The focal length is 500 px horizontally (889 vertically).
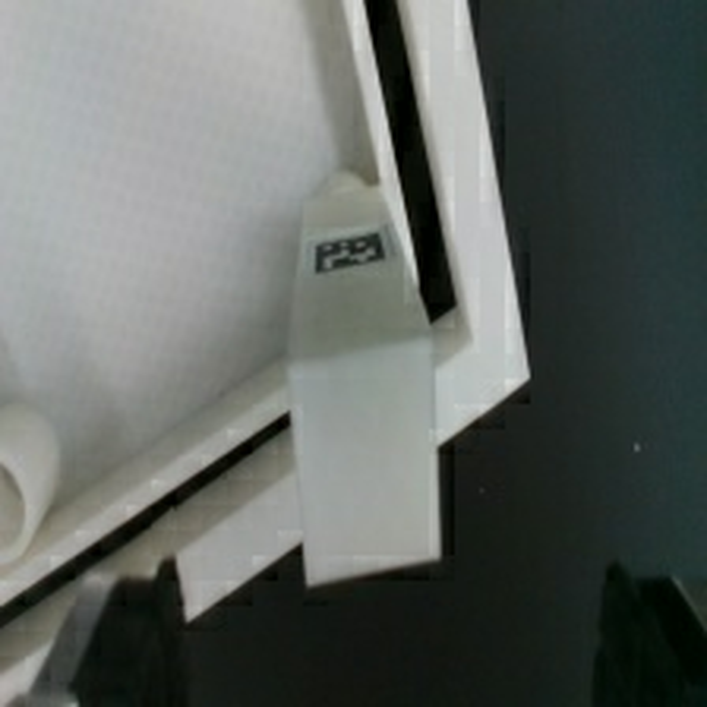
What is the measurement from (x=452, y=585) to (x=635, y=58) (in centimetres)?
16.9

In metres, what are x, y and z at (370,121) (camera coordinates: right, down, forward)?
(0.005, -0.049, 0.193)

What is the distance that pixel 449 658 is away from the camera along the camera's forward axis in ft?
0.919

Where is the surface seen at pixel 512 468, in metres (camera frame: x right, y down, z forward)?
(0.080, 0.035, 0.260)

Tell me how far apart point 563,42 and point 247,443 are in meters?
0.176

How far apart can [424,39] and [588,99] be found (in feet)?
0.287

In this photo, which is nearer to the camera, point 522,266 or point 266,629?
point 522,266

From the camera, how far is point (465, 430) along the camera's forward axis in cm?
25.3

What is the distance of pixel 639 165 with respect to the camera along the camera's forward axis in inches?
9.18

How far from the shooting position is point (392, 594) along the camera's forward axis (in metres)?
0.270

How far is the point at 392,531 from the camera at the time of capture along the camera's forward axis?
0.112 m

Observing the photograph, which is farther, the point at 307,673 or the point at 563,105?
the point at 307,673

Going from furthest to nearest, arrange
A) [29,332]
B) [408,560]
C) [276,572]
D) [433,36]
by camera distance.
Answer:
[276,572], [29,332], [433,36], [408,560]

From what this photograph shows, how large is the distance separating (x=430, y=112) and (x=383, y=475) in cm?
11.1

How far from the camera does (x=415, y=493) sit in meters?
0.110

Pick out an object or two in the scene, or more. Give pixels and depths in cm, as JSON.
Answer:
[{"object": "tabletop", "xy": [159, 285], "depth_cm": 22.5}]

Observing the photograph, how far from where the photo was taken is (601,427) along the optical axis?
10.19 inches

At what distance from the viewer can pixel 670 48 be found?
0.224m
